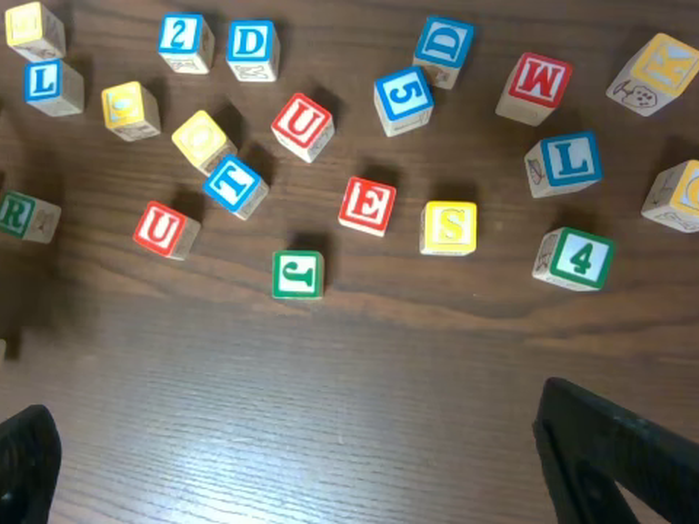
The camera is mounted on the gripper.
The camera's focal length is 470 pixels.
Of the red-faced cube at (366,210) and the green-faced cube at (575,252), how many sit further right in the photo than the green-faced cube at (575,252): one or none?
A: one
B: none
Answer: B: none
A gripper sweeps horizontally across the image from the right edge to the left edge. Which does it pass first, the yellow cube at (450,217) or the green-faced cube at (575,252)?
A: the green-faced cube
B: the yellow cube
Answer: A: the green-faced cube
